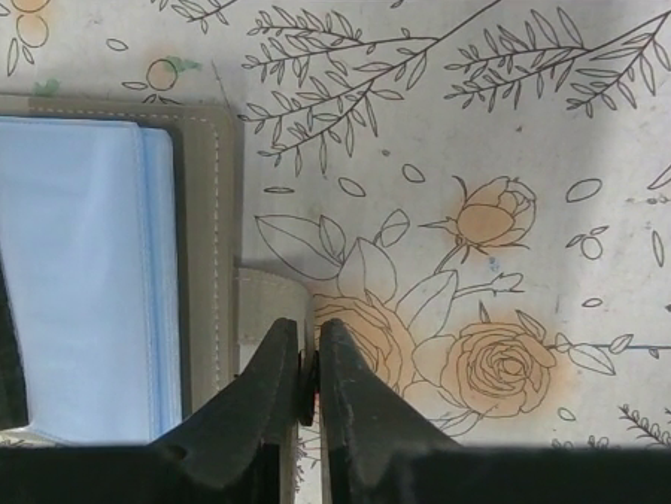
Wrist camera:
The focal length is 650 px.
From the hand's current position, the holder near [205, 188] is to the left.
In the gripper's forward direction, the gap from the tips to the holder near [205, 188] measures 3.8 cm.
